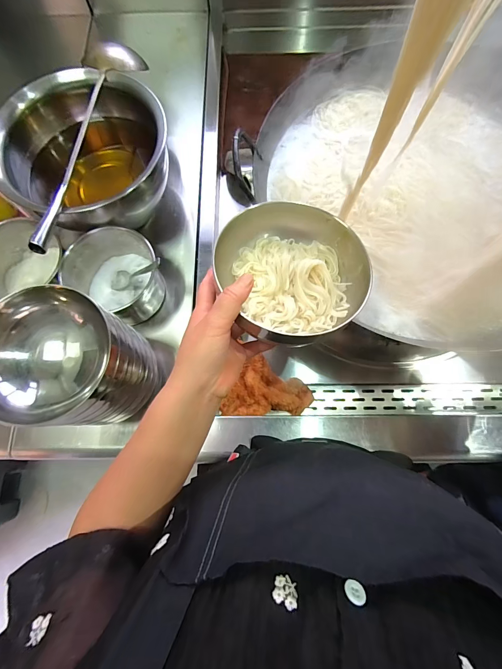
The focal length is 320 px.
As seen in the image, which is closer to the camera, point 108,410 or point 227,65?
point 108,410

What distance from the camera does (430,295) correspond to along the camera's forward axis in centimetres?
45.0

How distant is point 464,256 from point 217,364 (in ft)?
1.344

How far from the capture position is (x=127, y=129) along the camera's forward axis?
562 millimetres

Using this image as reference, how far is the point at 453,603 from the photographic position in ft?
0.588

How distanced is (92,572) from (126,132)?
2.093 ft

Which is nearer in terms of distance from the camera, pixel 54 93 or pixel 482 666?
pixel 482 666

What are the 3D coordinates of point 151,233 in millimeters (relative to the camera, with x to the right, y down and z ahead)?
(-215, -218, 685)

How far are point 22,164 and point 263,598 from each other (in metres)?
0.702

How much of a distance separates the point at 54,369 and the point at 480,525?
42.0 cm

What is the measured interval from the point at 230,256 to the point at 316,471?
0.747 feet

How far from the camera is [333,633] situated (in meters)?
0.160

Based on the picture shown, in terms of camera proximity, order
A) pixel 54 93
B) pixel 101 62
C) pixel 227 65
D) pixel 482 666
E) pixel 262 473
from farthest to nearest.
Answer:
1. pixel 227 65
2. pixel 101 62
3. pixel 54 93
4. pixel 262 473
5. pixel 482 666

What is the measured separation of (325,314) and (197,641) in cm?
26.8

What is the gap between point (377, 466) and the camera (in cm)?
30.9

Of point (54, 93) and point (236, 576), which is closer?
point (236, 576)

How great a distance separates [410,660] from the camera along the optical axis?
0.499 feet

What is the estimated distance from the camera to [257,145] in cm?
46.9

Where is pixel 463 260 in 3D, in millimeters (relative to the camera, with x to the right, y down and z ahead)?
(307, -107, 459)

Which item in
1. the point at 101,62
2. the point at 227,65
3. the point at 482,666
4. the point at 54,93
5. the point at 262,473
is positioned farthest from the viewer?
the point at 227,65

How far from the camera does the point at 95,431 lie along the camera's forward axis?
0.552 metres

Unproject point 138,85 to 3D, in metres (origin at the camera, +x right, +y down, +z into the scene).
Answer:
(-0.189, -0.420, 0.534)

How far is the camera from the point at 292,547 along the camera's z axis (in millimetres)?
196
